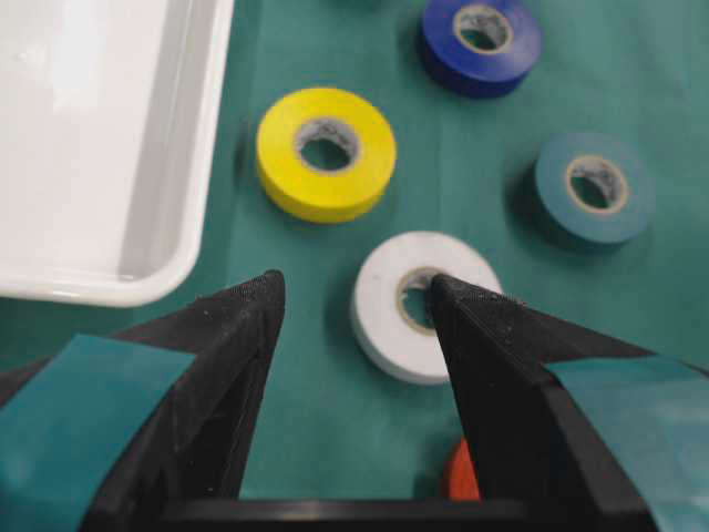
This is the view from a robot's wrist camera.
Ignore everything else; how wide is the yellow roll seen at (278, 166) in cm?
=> ~6.7 cm.
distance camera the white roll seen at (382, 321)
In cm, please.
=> ~31.2 cm.
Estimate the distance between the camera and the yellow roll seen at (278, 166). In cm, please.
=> ~33.4 cm.
